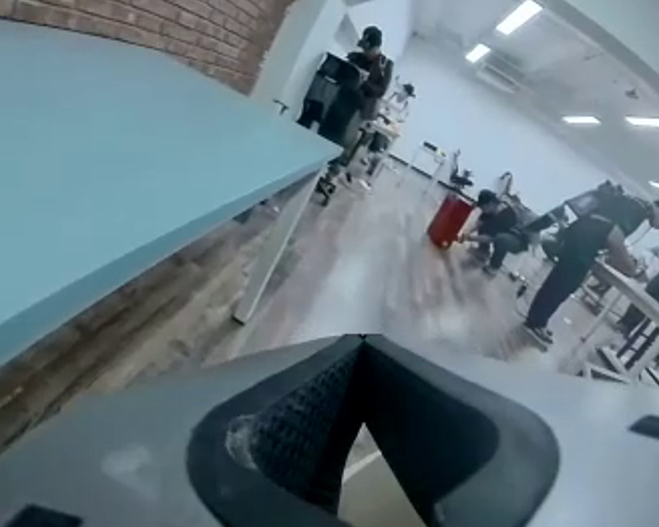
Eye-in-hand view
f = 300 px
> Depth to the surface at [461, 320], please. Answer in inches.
78.0 inches
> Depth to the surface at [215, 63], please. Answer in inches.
48.4 inches
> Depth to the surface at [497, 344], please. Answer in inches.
75.4 inches
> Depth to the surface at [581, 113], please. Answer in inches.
146.5 inches
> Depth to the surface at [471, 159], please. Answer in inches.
184.2 inches
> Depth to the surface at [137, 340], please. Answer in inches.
35.9 inches
